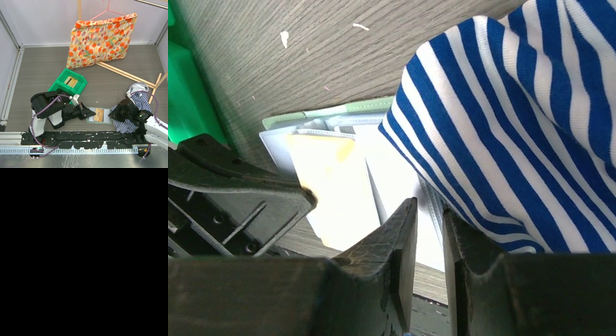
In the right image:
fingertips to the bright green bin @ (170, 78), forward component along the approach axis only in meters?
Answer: 0.129 m
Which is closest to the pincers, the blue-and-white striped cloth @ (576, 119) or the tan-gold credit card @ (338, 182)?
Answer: the tan-gold credit card
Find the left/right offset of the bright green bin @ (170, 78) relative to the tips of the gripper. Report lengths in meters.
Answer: left: 0.208 m
